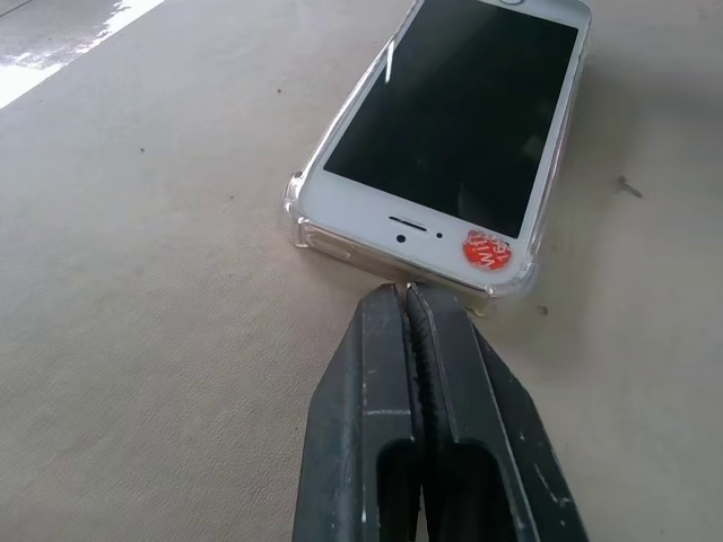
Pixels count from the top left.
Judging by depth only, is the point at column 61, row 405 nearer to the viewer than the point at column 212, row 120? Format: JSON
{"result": true}
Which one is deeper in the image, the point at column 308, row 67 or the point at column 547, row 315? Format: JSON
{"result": "point at column 308, row 67"}
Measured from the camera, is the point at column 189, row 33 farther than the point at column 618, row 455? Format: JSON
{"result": true}
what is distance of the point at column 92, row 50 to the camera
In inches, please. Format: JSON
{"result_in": 5.7}
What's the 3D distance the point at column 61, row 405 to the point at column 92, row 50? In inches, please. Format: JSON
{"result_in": 4.5}
